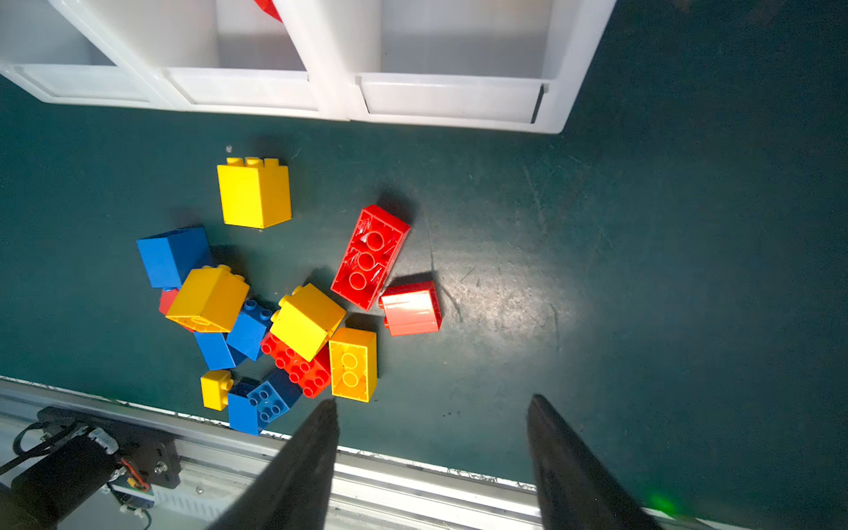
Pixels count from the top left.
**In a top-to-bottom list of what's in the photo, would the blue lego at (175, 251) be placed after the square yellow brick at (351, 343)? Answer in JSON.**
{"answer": "no"}

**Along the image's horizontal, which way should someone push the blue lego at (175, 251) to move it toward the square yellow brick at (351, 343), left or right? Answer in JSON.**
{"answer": "right"}

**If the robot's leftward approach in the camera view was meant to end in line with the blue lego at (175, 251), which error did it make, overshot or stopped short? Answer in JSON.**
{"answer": "stopped short"}

